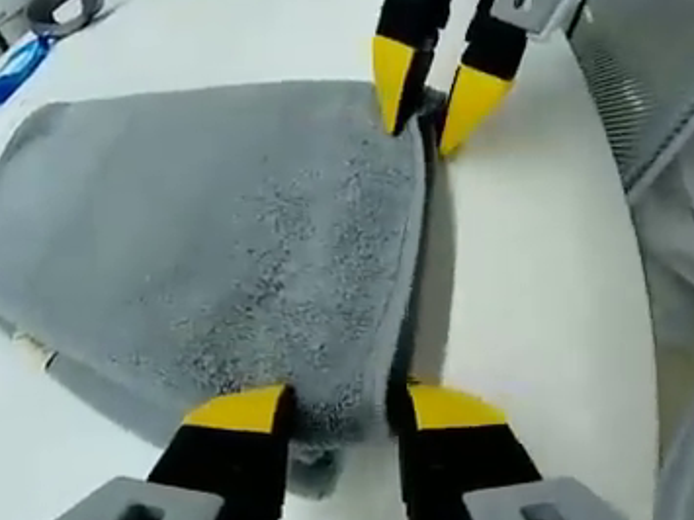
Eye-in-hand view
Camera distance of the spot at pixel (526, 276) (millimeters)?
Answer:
Estimated at 147 mm.
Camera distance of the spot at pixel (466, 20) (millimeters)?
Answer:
Estimated at 259 mm.
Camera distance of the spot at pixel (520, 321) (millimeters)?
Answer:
Estimated at 138 mm.
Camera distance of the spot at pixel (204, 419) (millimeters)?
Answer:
Estimated at 93 mm.
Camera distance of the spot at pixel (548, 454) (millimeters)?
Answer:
Estimated at 111 mm.
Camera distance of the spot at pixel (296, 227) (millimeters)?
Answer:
Estimated at 164 mm.
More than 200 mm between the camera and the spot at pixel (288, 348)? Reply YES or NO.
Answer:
NO
